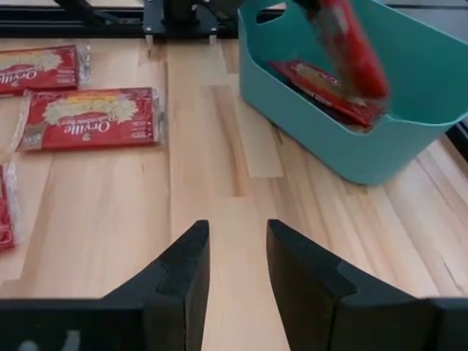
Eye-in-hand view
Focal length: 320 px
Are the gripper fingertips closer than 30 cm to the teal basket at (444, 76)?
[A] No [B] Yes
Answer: A
